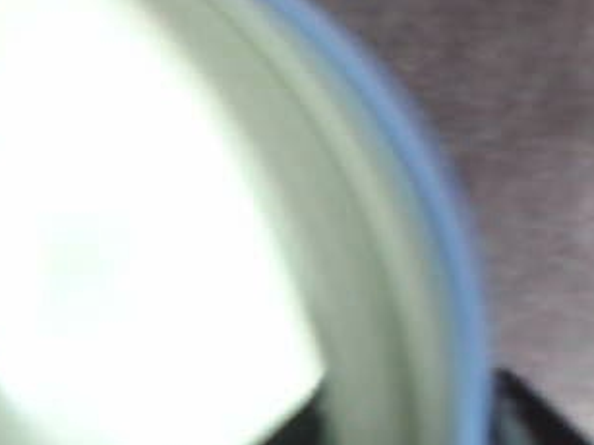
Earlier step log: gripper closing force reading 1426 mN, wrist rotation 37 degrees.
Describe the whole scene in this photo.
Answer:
A blurry close-up shows part of a round, pale object with a blue rim, its middle washed out to bright white. It lies against a mottled brownish-purple surface. Dark shapes, possibly parts of the gripper, show along the bottom edge.
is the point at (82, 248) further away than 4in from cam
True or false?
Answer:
True
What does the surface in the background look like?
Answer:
Mottled, dull brownish-purple
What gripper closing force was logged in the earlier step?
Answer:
The logged gripper closing force was 1426 mN.
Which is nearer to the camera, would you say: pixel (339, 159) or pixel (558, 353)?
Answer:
Pixel (339, 159)
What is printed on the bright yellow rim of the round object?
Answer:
The rim is blue, not yellow, and no print is visible.
